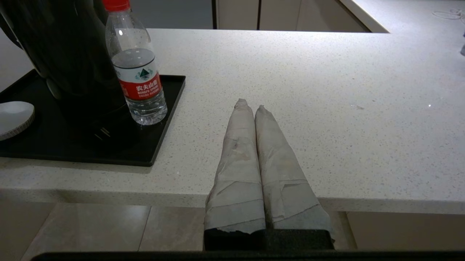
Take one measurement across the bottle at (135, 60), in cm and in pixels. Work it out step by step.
Real span ≈ 6.2 cm
Endpoints: (113, 66), (154, 55)
Span in the image = √((154 − 113)² + (66 − 55)²) = 42 px
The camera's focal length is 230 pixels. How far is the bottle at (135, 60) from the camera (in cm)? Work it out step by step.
Depth = focal length × real span / span in the image = 230 × 6.2 / 42 = 34.0 cm
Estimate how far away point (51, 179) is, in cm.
34.8
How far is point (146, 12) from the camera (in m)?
1.672
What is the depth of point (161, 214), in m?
1.141
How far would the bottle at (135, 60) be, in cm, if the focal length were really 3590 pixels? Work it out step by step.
Depth = focal length × real span / span in the image = 3590 × 6.2 / 42 = 530.0 cm
